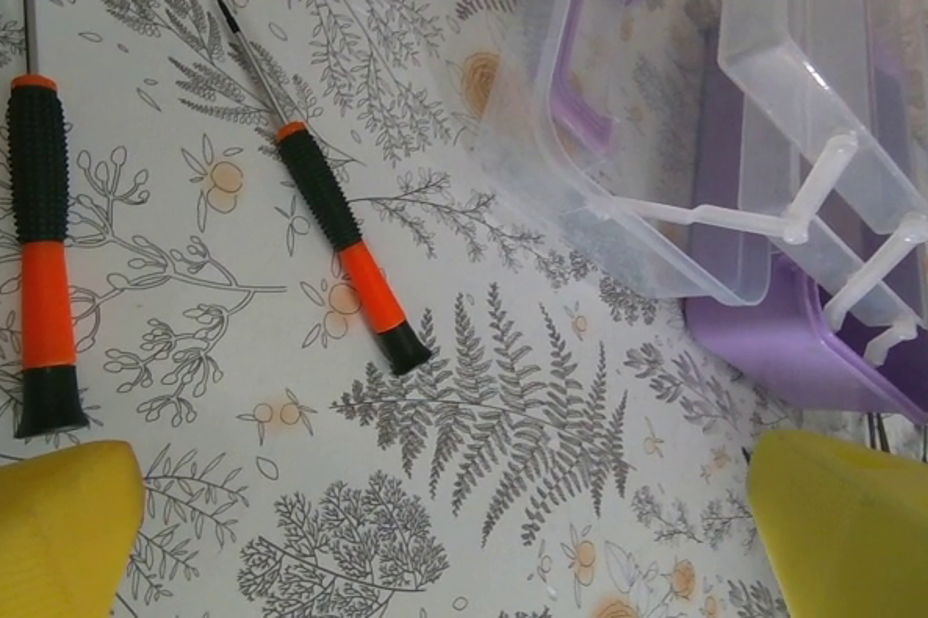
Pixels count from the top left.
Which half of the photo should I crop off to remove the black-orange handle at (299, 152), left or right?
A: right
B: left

B

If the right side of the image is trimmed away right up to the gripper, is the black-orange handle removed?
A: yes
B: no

B

